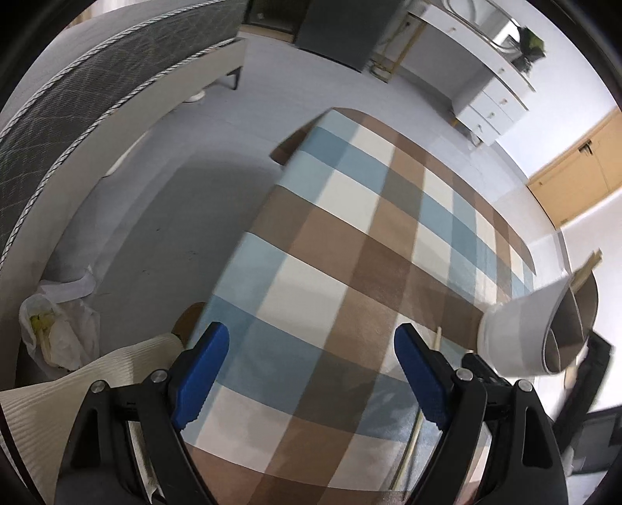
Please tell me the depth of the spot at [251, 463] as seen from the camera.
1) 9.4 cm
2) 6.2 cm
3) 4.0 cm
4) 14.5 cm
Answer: 4
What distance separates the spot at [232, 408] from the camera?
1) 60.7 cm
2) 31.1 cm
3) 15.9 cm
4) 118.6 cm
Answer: 3
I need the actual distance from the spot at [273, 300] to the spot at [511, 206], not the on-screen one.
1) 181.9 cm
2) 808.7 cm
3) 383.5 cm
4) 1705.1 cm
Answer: 1
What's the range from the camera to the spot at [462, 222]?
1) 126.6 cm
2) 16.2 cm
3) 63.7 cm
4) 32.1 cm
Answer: 4
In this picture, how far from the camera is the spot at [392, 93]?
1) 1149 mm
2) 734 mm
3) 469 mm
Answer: 1
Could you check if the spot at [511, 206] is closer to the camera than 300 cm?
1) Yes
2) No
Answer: 1
